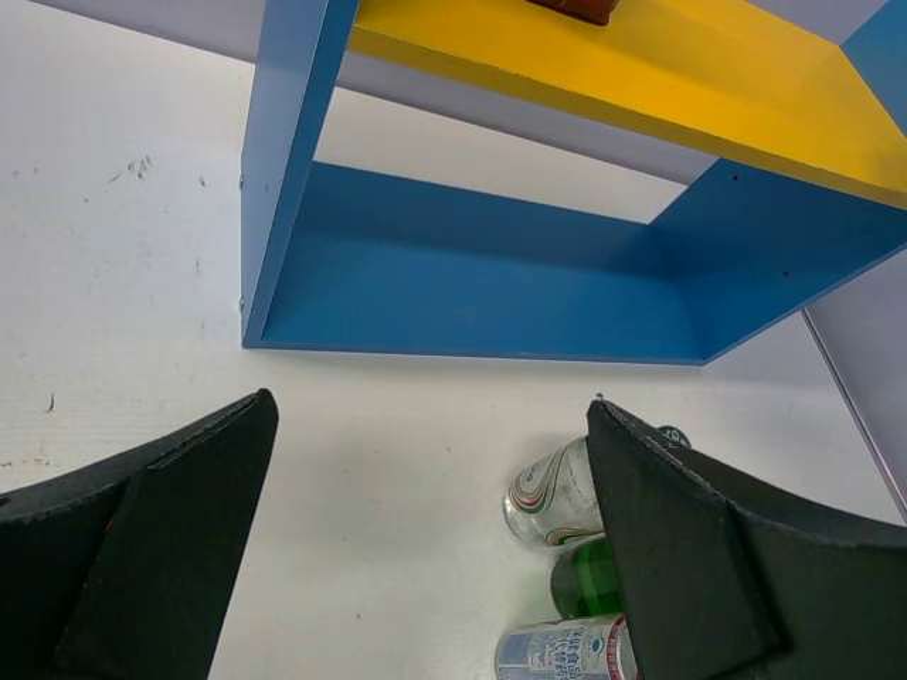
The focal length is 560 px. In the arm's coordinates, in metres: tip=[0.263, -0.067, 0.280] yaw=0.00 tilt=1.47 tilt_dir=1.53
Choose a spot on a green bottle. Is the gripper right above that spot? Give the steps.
Green bottle: at (584, 577)
Going straight down, the gripper lands at: (269, 577)
Error right in the picture ≈ 0.217 m
Error up in the picture ≈ 0.013 m
Picture right, in the arm's axes = (cos(yaw), sin(yaw)) = (cos(0.00), sin(0.00)) = (1.000, 0.000)
Picture up, in the arm's axes = (-sin(yaw), cos(yaw)) = (0.000, 1.000)
Move = error right * picture right + error up * picture up = 0.217 * (1.000, 0.000) + 0.013 * (0.000, 1.000) = (0.217, 0.013) m
Target = tip + move = (0.263, -0.067) + (0.217, 0.013) = (0.480, -0.054) m
Distance to move = sqrt(0.217^2 + 0.013^2) = 0.217 m
Lined up (within 0.02 m)? 0.217 >= 0.02, so no
